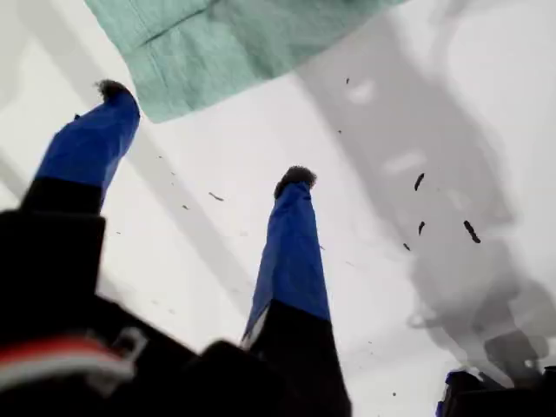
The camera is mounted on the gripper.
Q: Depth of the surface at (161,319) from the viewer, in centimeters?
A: 40.1 centimeters.
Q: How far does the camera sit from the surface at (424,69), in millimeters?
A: 194 millimeters.
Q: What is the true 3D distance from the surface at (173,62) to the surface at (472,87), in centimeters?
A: 15.5 centimeters.
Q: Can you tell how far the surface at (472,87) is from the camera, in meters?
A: 0.191 meters.
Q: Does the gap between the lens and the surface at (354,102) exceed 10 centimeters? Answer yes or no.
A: Yes.
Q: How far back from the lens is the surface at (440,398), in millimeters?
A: 320 millimeters.
